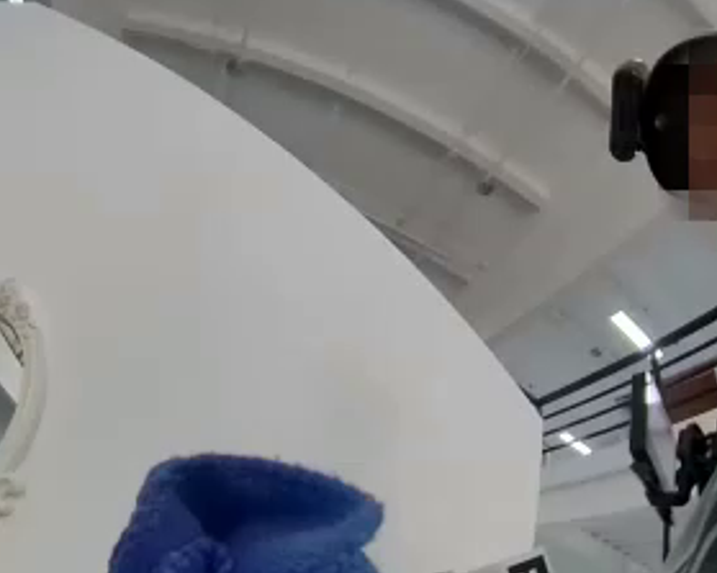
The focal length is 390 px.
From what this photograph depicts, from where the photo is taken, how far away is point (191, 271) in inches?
43.41

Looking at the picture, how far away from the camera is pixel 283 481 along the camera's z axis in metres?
0.088

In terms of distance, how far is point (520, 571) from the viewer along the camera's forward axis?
0.880 ft

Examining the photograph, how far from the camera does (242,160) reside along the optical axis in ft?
5.111

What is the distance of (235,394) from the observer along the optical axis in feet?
3.039

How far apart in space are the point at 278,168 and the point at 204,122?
397 millimetres

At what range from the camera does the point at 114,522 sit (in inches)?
23.41

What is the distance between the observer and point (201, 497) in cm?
8.0

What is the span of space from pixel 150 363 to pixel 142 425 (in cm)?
17.0

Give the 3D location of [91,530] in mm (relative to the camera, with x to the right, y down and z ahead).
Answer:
(-529, 493, 558)

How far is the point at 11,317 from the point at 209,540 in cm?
101.3

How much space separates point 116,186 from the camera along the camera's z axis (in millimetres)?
1191

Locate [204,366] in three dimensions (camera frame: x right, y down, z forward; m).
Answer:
(-0.385, 0.193, 0.934)

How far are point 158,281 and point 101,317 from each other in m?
0.203

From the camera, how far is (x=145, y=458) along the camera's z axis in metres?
0.716

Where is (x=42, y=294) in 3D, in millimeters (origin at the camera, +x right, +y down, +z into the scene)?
(-818, -35, 830)

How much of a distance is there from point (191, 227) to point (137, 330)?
437 mm
